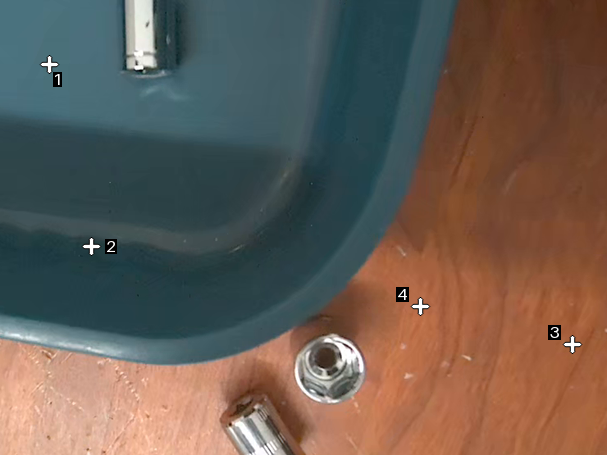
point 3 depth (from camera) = 0.186 metres.
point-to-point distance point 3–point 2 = 0.147 metres.
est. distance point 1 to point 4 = 0.133 metres.
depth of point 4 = 0.181 metres.
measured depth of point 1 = 0.164 metres.
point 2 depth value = 0.166 metres.
